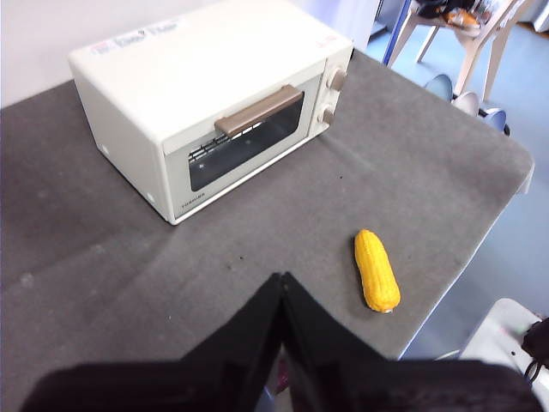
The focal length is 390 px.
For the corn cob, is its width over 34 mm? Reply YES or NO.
YES

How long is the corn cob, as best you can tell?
My estimate is 131 mm.

